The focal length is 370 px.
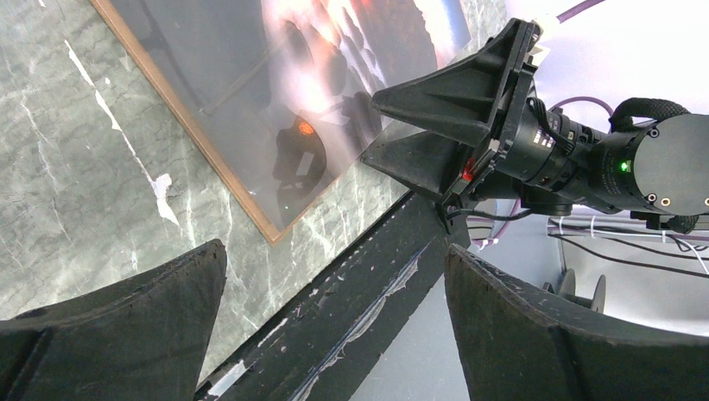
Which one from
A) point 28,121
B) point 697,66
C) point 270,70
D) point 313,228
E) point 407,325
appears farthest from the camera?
point 697,66

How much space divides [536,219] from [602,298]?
30.4 centimetres

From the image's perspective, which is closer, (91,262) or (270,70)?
(91,262)

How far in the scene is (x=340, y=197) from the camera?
340 mm

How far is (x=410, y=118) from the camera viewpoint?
25.1cm

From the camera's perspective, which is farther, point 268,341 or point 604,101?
point 604,101

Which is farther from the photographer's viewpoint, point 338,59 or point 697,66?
point 697,66

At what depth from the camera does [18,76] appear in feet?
0.59

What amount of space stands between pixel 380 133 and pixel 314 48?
105mm

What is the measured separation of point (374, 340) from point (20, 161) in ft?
1.02

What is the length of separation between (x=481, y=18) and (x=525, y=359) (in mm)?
556

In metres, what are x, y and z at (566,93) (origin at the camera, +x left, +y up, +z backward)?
(-0.374, 0.189, -0.658)

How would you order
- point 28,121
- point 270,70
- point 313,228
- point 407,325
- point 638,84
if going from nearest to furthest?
point 28,121 → point 270,70 → point 313,228 → point 407,325 → point 638,84

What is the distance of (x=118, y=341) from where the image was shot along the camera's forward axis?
7.9 centimetres

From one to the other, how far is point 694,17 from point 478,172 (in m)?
0.49

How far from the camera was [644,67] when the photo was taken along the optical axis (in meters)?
0.57

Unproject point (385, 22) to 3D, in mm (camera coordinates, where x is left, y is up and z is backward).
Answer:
(-31, 178, -374)

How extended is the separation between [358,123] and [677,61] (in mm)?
519

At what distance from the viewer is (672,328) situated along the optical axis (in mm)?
898

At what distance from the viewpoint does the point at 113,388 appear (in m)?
0.08

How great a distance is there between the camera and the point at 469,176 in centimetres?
29.1

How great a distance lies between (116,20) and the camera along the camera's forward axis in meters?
0.21

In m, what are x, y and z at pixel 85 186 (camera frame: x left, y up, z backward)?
(0.148, 0.008, -0.201)
